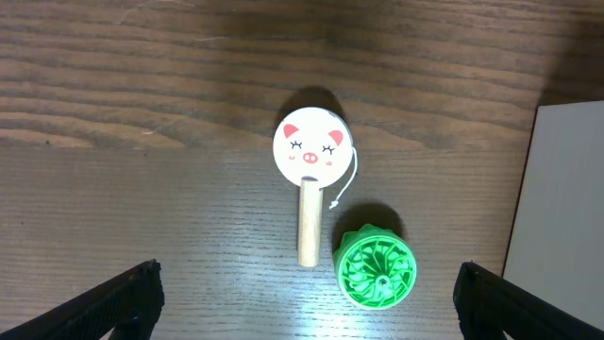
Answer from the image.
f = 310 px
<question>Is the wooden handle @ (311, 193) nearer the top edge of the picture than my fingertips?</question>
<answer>yes</answer>
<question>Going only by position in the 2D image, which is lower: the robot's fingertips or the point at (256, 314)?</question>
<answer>the point at (256, 314)</answer>
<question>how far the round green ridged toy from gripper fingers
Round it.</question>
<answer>11 cm</answer>
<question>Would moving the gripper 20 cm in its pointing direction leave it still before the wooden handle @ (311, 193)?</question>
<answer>no</answer>
